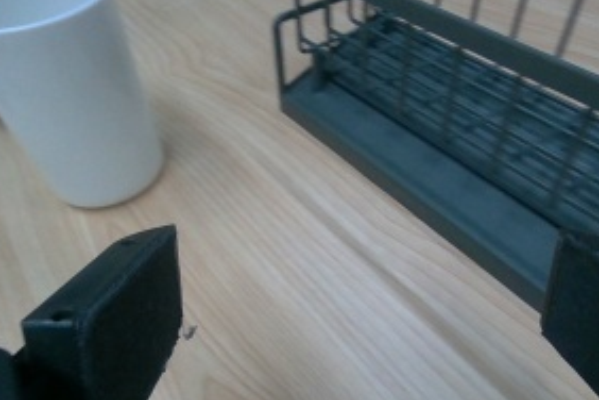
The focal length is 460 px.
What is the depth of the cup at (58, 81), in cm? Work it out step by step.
Actual span ~ 7.0 cm
Edge pixels: (2, 122), (125, 34)
Apparent span = sqrt((125 - 2)**2 + (122 - 34)**2) = 151 px
Depth = focal length * actual span / apparent span = 460 * 7.0 / 151 = 21.3 cm
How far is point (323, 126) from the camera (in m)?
0.273
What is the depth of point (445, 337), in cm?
19.4
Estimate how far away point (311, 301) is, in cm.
20.9
